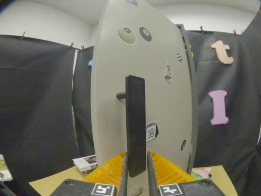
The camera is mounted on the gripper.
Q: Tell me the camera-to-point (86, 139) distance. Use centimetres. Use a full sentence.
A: The z-distance from the camera to point (86, 139) is 114.5 cm.
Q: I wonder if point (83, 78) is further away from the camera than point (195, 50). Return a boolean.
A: true
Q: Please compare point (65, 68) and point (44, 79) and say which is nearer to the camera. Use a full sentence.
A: Between point (65, 68) and point (44, 79), the one more in the foreground is point (44, 79).
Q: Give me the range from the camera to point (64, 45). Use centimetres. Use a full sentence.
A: Measured from the camera, point (64, 45) is 114.0 cm away.
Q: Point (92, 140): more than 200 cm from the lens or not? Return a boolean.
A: false
